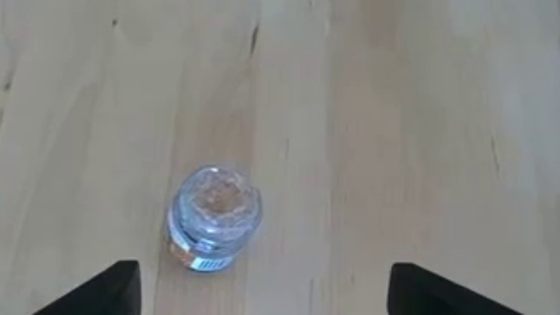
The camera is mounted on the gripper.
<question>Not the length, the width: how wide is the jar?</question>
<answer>To fit around the jar, the fingers should spread 3.8 centimeters.</answer>
